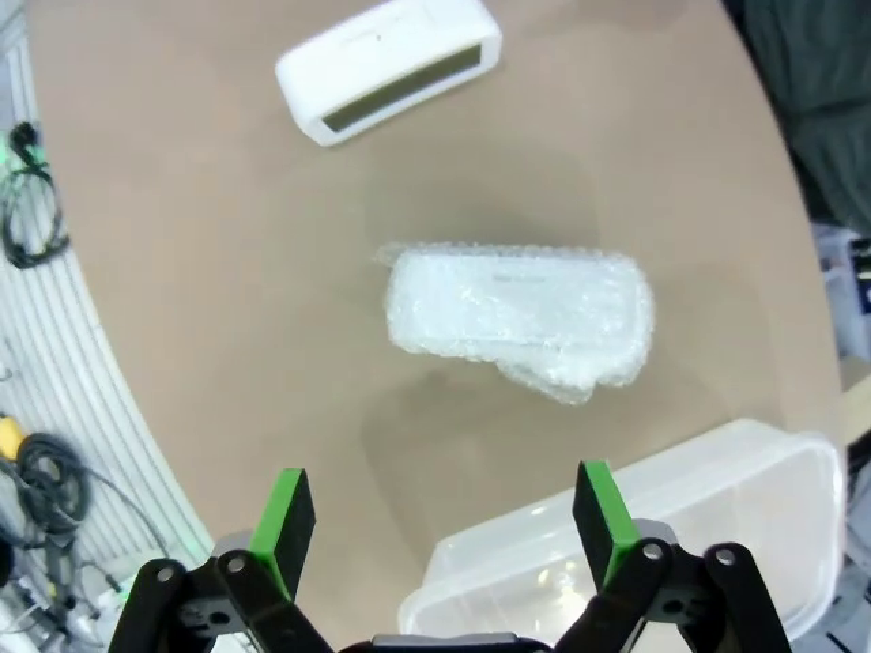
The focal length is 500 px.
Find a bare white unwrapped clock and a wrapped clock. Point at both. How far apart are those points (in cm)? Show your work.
Bare white unwrapped clock: at (389, 67), depth ≈ 25.6 cm
Wrapped clock: at (519, 320), depth ≈ 26.8 cm
Difference in the image plane ≈ 16.2 cm
Depth difference = 26.8 − 25.6 = 1.2 cm
Total distance = √(difference in the image plane² + depth difference²) = √(16.2² + 1.2²) = 16.2 cm
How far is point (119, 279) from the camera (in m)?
0.362
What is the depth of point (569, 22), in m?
0.308
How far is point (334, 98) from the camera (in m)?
0.261
